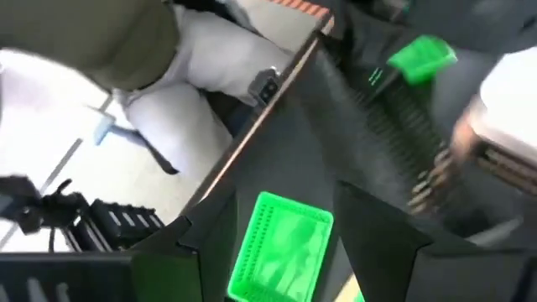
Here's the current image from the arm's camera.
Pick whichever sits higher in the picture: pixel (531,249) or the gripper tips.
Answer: the gripper tips
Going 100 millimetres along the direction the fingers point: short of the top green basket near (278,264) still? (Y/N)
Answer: Y
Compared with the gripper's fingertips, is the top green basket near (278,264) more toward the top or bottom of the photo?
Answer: bottom
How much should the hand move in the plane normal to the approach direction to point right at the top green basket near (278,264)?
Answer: 8 millimetres right, 260 millimetres down
